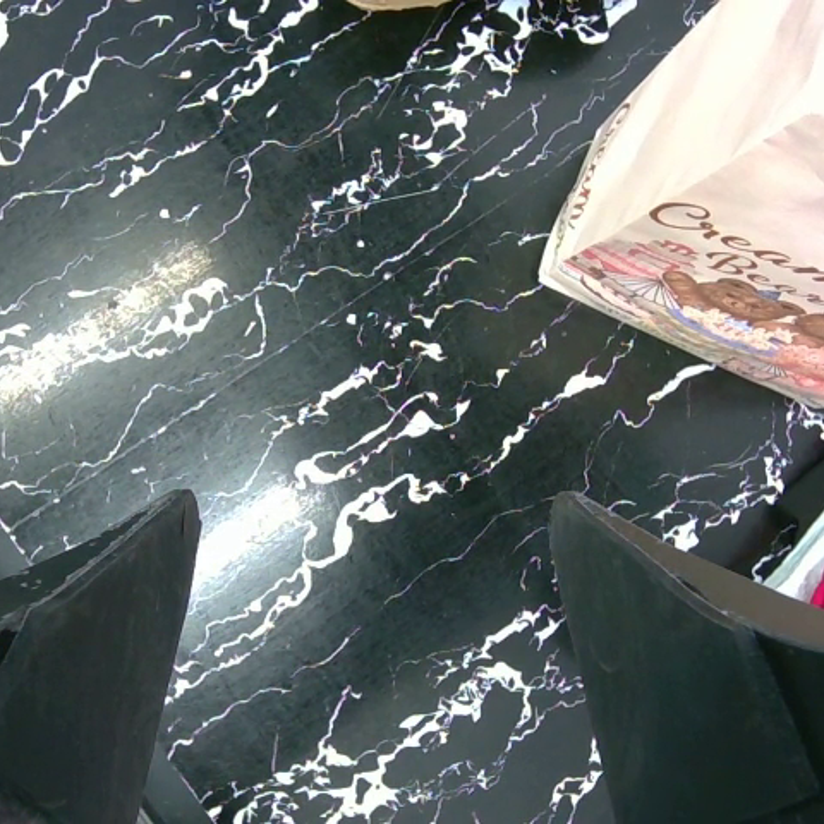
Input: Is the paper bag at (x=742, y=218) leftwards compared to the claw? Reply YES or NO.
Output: NO.
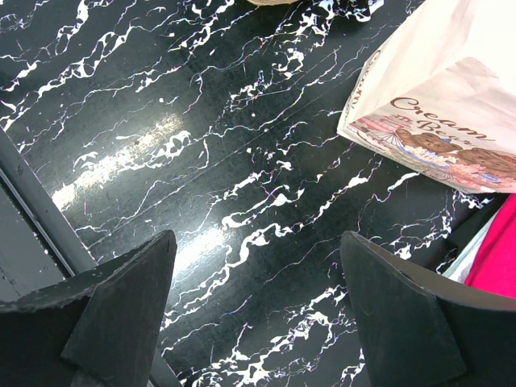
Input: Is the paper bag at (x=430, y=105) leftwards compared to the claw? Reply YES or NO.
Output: NO.
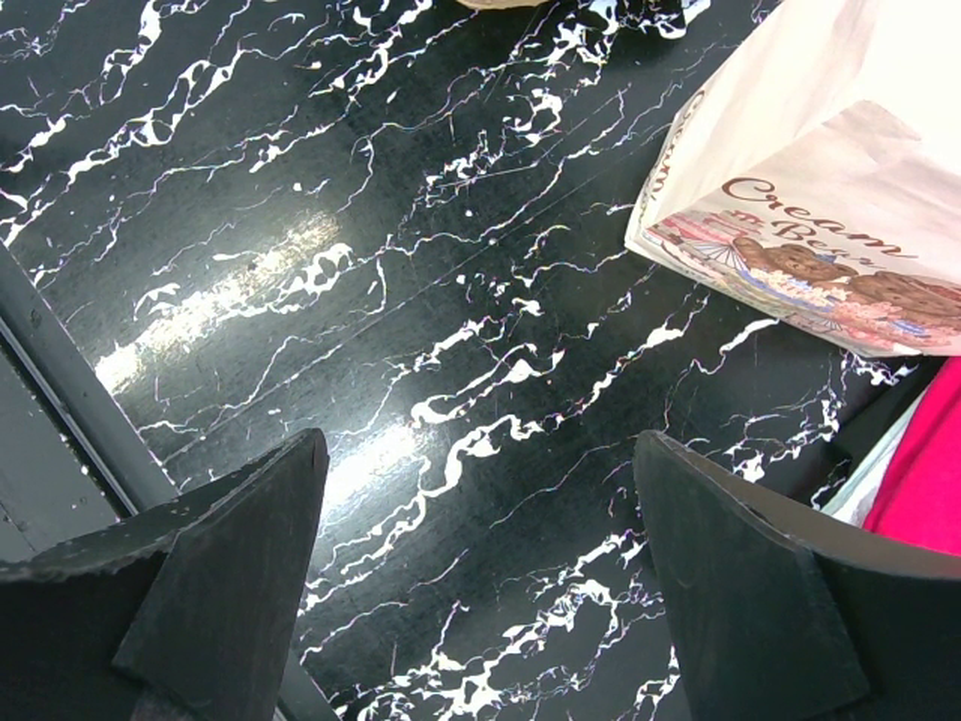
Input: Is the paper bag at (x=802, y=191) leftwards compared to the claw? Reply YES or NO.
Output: NO.
